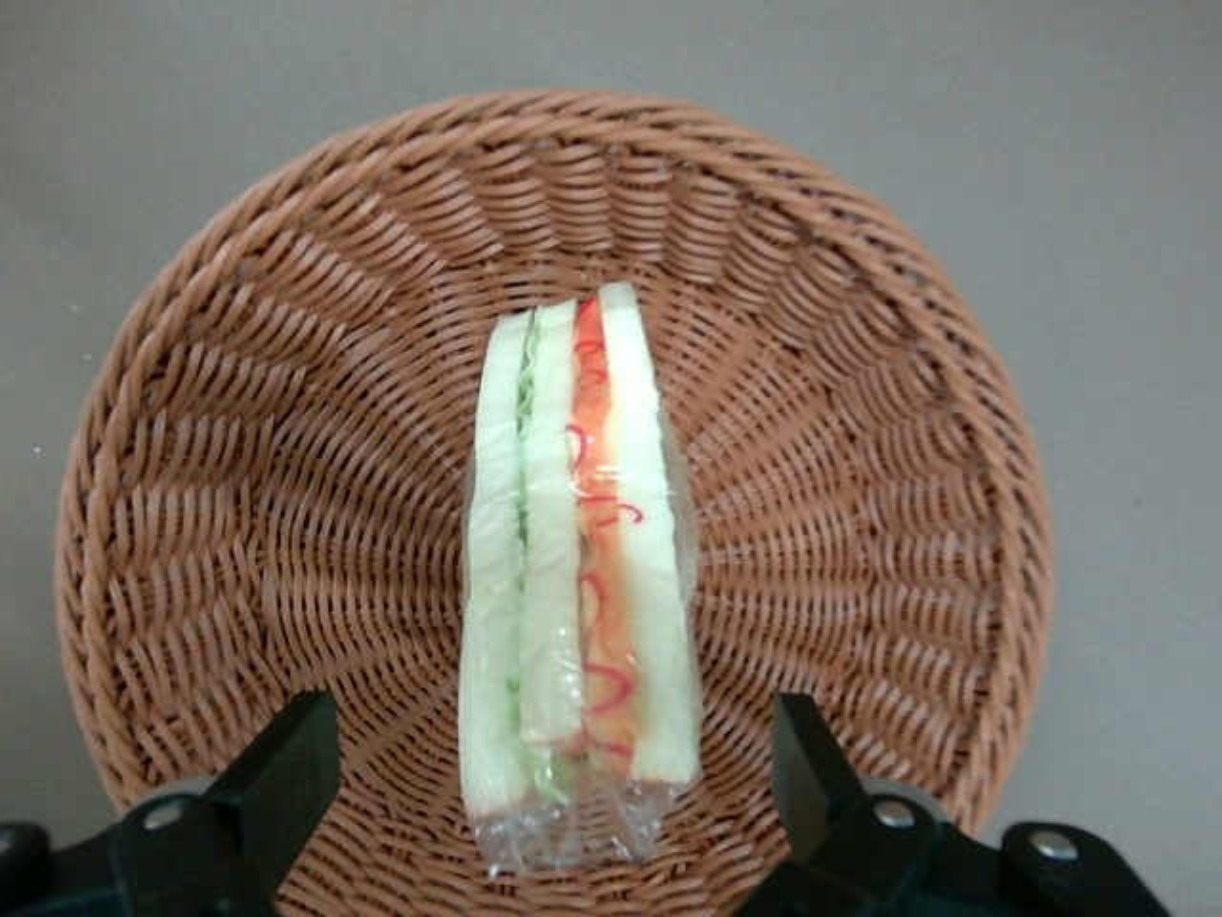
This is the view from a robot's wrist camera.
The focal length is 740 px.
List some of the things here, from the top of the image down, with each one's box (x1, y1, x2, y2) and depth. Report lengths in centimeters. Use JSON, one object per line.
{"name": "brown wicker basket", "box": [57, 92, 1050, 915], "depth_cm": 25.8}
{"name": "wrapped sandwich", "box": [458, 283, 701, 873], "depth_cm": 15.1}

